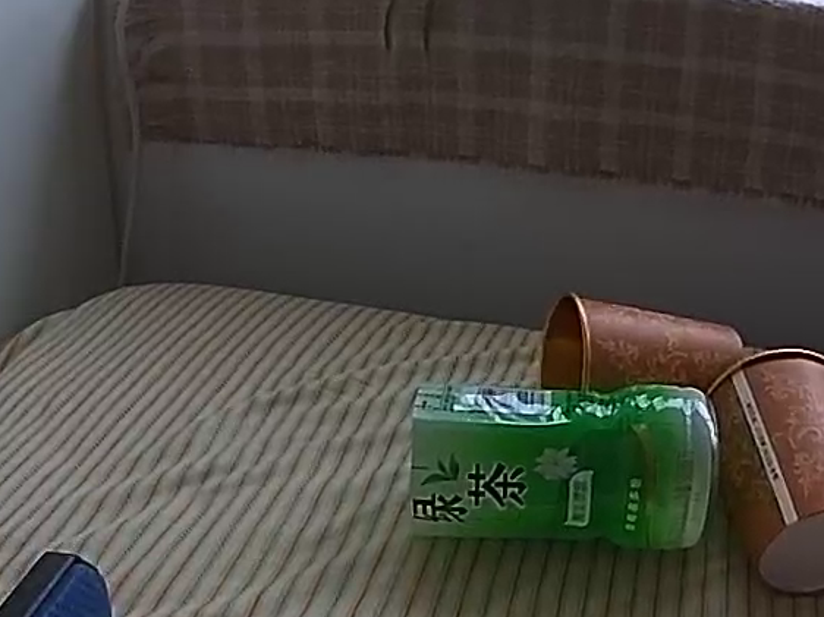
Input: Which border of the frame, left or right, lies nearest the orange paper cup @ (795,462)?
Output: right
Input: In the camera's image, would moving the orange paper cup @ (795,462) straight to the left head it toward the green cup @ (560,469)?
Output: yes
